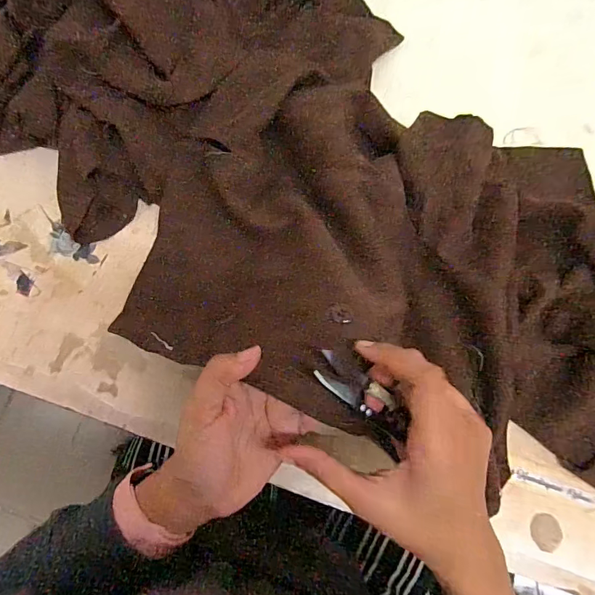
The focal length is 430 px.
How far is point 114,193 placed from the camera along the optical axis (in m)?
0.404

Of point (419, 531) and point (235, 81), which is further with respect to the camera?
point (235, 81)

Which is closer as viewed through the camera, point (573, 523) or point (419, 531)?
point (419, 531)

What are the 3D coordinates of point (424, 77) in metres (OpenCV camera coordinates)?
(0.139, -0.251, 0.505)

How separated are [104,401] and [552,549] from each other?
0.382 metres

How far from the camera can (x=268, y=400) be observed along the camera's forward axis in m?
0.301

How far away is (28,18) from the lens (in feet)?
1.249

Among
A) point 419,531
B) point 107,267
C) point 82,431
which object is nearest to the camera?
point 419,531

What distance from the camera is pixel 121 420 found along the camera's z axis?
364mm

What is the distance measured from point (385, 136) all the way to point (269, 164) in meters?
0.107

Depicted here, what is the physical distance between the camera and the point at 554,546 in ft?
1.264

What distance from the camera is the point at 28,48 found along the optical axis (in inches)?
15.11

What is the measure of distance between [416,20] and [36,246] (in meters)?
0.513

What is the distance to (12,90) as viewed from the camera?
389mm

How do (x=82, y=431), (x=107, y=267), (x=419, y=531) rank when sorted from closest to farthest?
(x=419, y=531) → (x=107, y=267) → (x=82, y=431)

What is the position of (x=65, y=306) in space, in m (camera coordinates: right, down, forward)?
(-0.221, 0.008, 0.382)

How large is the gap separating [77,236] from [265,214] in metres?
0.190

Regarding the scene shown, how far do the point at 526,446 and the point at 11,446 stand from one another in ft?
3.721

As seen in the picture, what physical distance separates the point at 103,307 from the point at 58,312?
0.041 m

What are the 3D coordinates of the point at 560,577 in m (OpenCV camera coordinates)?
(0.198, 0.215, 0.381)

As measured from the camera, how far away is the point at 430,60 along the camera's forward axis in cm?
51.8

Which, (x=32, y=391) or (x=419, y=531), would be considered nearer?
(x=419, y=531)

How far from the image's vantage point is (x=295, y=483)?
0.372 m
